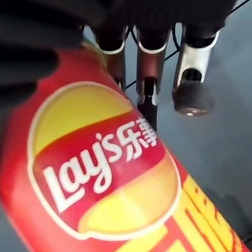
> More than 20 centimetres between the camera and the spot at pixel (225, 69)?
Yes
> What is the Euclidean distance between the spot at pixel (102, 89) and the spot at pixel (225, 69)? Write numbers in words.
Twenty-one centimetres
> i need the depth for the spot at pixel (214, 9)
Write numbers in words.
Seven centimetres
> Straight-line distance, the spot at pixel (181, 139) to the spot at pixel (106, 146)? Write numbers in words.
Eighteen centimetres
> Which one is less deep in the scene, the spot at pixel (106, 146) or the spot at pixel (238, 204)?
The spot at pixel (106, 146)
> Judging by depth only, is the spot at pixel (107, 22) nearer to the viewer than the spot at pixel (181, 139)?
Yes
